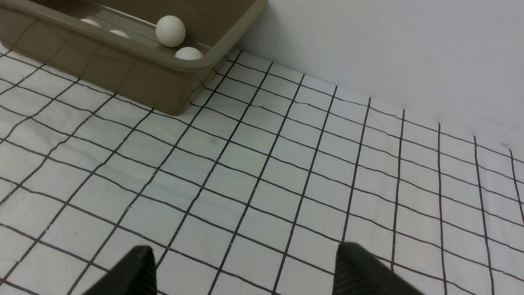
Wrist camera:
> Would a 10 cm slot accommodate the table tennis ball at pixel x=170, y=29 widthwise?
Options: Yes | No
Yes
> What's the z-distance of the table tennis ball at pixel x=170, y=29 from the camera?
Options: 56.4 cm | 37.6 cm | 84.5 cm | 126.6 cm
56.4 cm
